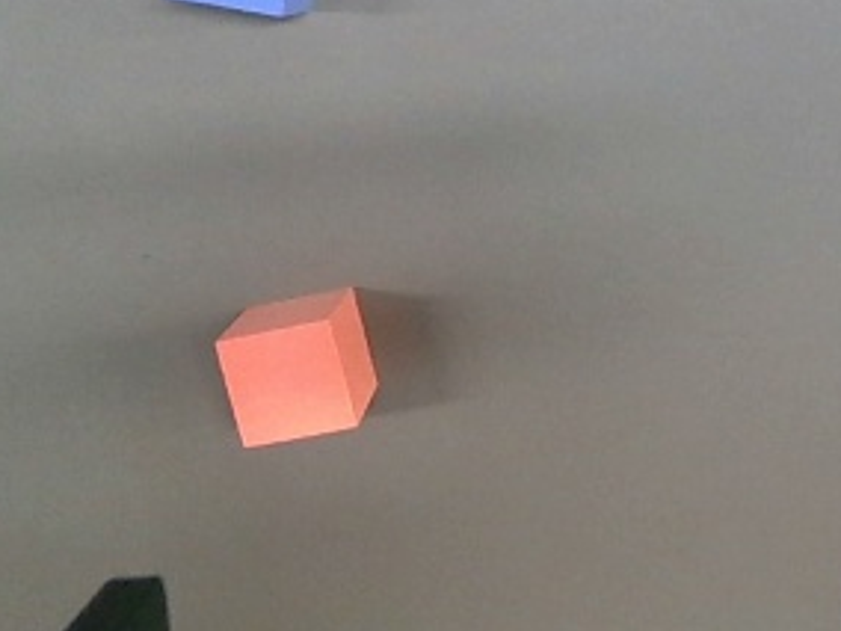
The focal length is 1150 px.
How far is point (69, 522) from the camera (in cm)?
69.4
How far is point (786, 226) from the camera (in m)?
0.649
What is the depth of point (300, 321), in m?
0.601
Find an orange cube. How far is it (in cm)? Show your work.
Location: (297, 368)
Endpoints: (224, 383), (375, 353)
Apparent span = √((375 - 224)² + (383 - 353)²) = 154 px
Physical span ≈ 8.4 cm
Depth = focal length × physical span / apparent span = 1150 × 8.4 / 154 = 62.7 cm
